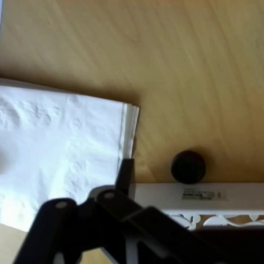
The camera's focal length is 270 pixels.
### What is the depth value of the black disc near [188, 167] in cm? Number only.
23.5

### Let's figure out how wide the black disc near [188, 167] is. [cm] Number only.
3.1

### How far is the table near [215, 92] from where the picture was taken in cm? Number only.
21.1

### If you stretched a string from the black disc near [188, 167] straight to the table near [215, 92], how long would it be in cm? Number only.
6.9

